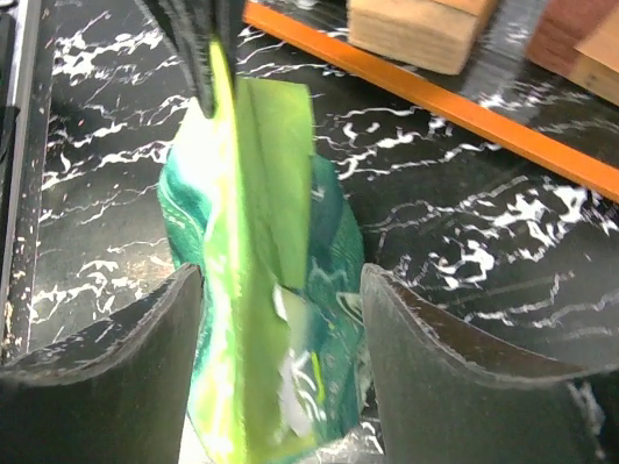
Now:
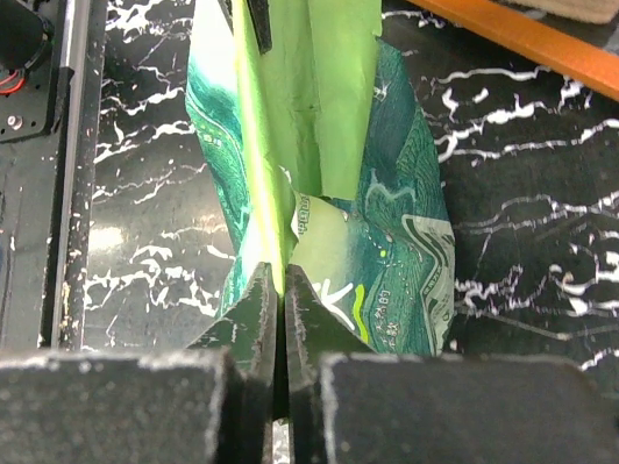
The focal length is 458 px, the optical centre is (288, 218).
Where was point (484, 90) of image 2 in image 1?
[375, 123]
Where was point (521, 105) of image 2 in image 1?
[403, 134]
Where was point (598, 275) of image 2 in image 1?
[463, 257]
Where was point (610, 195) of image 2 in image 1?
[467, 199]
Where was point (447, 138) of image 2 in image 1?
[349, 160]
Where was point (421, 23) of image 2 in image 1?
[325, 73]
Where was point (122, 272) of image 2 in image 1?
[69, 286]
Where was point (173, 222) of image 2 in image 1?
[119, 238]
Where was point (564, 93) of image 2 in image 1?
[432, 125]
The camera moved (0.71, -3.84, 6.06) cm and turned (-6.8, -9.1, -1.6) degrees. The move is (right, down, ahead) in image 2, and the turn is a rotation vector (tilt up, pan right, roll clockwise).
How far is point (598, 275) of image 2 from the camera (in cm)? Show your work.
In image 1: (463, 257)
Lens distortion: small
Corrected for the turn = (463, 257) rotated by (6.8, 9.1, 1.6) degrees = (551, 210)
Parallax in y = 210 - 275 = -65 px
Pixels from centre = 210 - 218 = -8 px
Depth = (focal length · move down - pixels from centre · move ahead) / parallax = (458 · (-3.84) - (-8) · 6.06) / (-65) = (-1758.72 - (-48.48)) / (-65) = -1710.24 / (-65) = 26.3 cm
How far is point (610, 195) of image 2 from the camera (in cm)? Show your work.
In image 1: (467, 199)
Lens distortion: small
Corrected for the turn = (467, 199) rotated by (6.8, 9.1, 1.6) degrees = (561, 147)
Parallax in x = 561 - 610 = -49 px
Pixels from centre = 561 - 288 = 273 px
Depth = (focal length · move right - pixels from centre · move ahead) / parallax = (458 · 0.71 - 273 · 6.06) / (-49) = (325.18 - 1654.38) / (-49) = -1329.2 / (-49) = 27.1 cm
